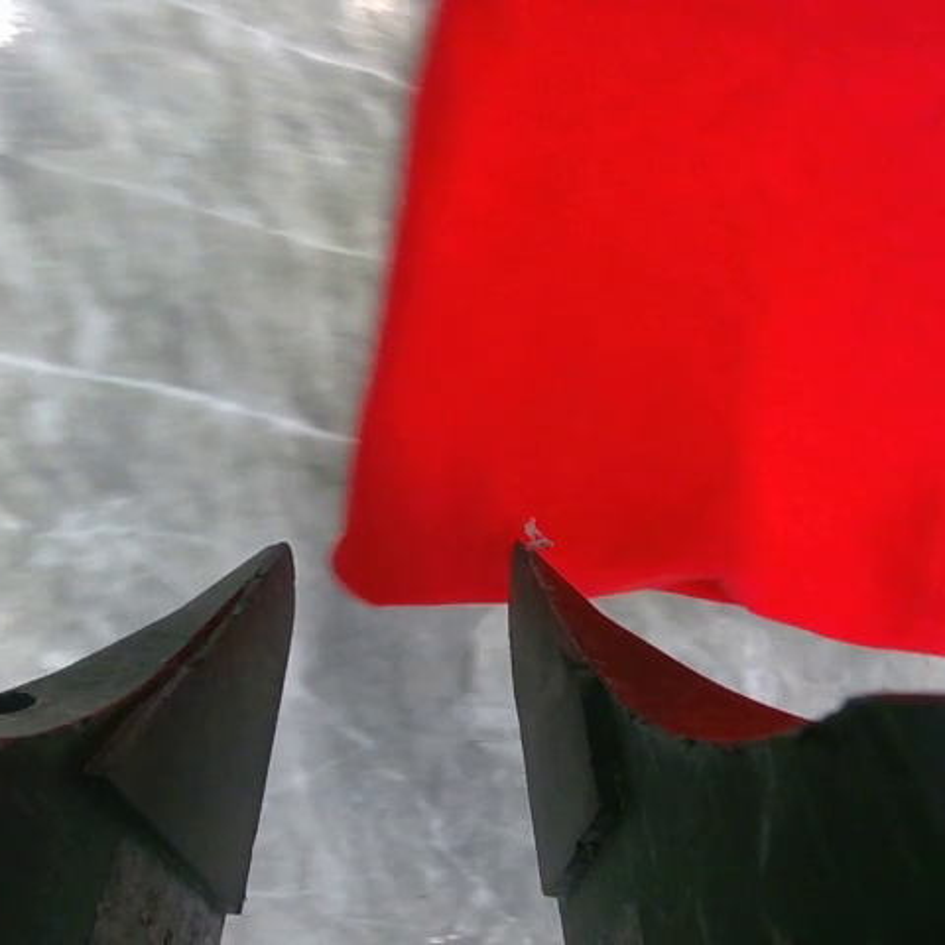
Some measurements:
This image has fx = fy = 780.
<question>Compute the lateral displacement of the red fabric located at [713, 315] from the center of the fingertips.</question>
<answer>0.07 m to the right.</answer>
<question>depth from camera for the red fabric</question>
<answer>0.16 m.</answer>
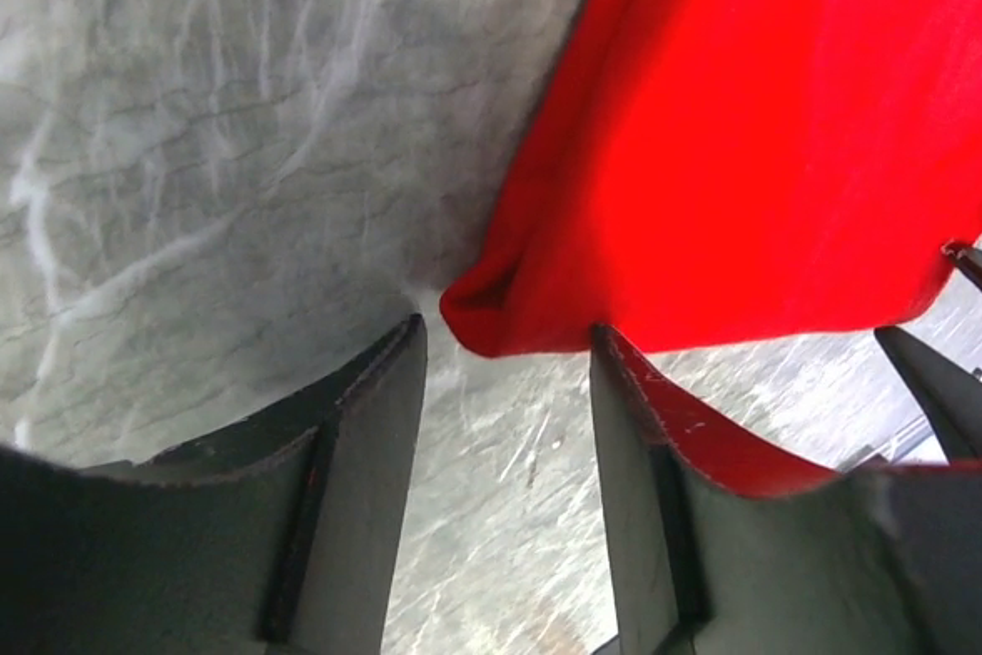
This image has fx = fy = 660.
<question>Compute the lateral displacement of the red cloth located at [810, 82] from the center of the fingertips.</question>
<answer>0.07 m to the right.</answer>
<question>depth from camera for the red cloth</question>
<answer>0.16 m.</answer>
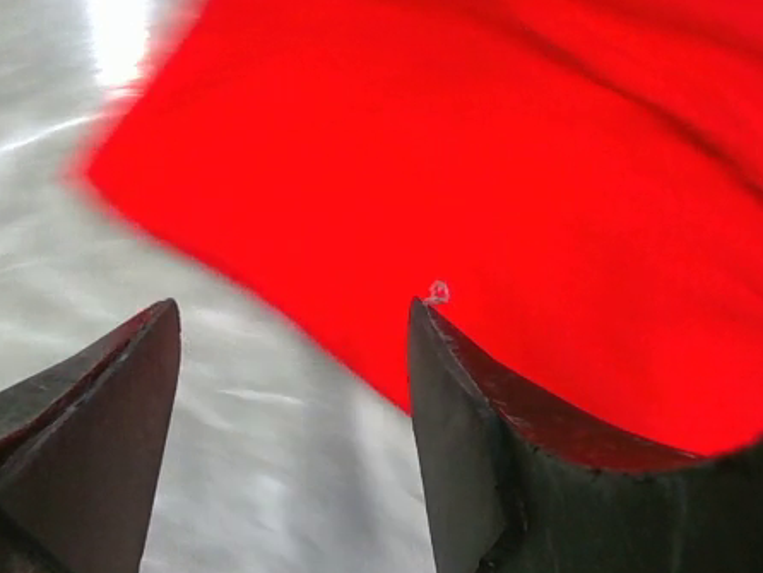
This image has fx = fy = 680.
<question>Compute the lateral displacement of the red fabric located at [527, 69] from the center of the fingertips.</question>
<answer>0.08 m to the right.</answer>
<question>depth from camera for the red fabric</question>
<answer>0.24 m.</answer>
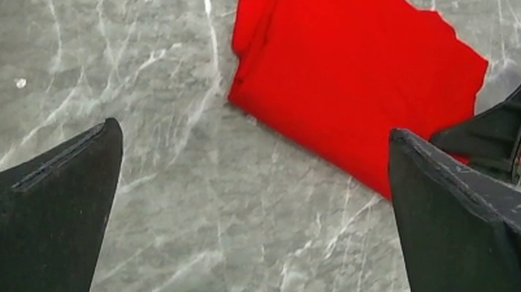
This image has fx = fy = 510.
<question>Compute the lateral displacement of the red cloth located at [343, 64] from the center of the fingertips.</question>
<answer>0.07 m to the right.</answer>
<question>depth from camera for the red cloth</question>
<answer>0.48 m.</answer>
